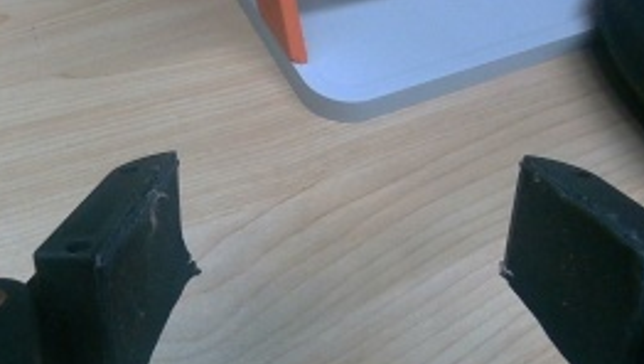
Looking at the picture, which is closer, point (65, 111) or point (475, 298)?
point (475, 298)

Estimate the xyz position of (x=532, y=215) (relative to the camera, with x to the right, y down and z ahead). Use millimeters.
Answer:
(38, 6, 98)

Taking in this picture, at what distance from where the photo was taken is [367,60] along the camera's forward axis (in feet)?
0.783

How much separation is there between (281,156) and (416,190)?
0.180ft

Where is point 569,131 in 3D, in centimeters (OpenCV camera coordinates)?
(10.7, -2.2, 23.6)

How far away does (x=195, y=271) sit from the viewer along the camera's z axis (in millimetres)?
177

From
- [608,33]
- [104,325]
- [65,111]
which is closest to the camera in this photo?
[104,325]

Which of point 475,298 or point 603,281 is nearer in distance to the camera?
point 603,281

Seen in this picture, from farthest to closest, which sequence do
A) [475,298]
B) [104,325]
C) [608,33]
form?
[608,33], [475,298], [104,325]

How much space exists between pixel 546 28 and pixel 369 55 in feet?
0.302

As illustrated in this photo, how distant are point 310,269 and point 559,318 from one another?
10.6 centimetres

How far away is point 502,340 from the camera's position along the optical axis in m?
0.178

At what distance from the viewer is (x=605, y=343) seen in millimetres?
79

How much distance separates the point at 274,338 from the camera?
0.172 metres

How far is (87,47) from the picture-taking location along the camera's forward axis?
0.787 feet

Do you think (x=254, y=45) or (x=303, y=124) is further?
(x=254, y=45)

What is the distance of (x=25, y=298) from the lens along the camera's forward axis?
65 millimetres

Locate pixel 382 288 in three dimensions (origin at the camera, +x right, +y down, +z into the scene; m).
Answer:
(0.020, 0.037, 0.185)

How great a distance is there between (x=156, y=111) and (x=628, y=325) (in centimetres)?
19.0

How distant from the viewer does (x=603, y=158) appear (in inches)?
9.00

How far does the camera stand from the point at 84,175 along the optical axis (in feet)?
0.655

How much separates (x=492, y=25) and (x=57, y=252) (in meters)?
0.242

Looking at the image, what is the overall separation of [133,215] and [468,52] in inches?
8.01
